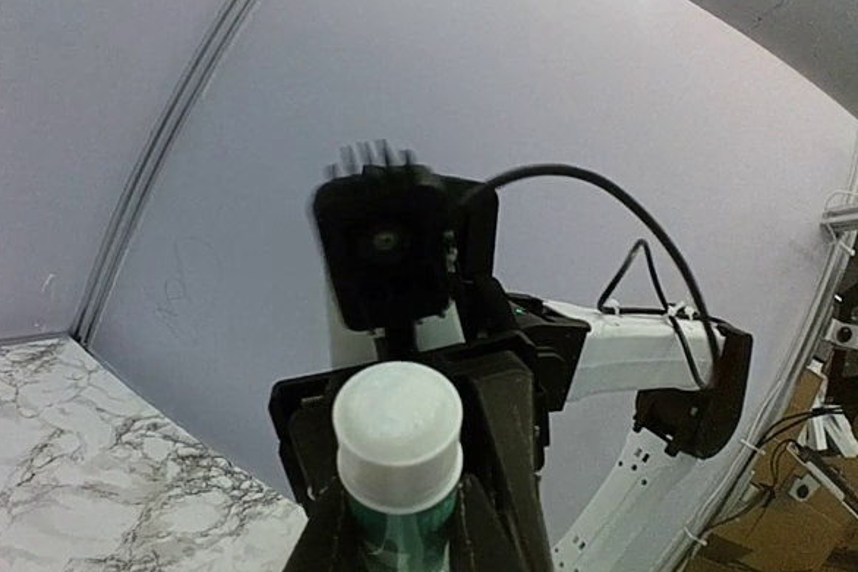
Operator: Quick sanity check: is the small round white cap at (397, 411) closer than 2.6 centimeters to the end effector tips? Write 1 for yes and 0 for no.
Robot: 0
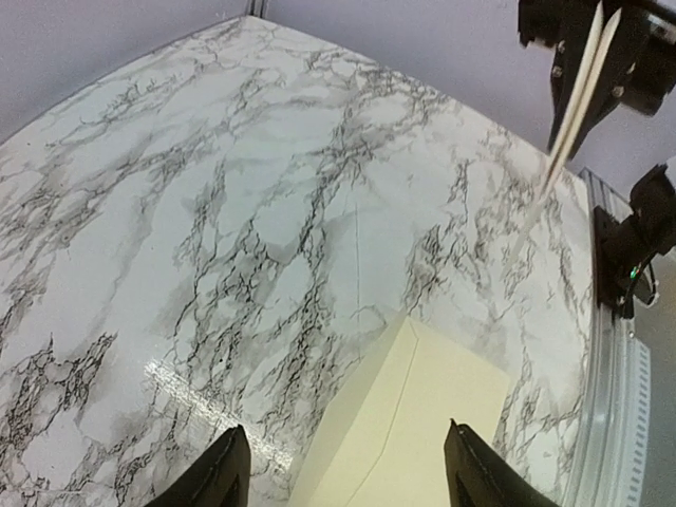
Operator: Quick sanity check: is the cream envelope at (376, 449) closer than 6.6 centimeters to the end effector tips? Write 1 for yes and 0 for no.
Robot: 0
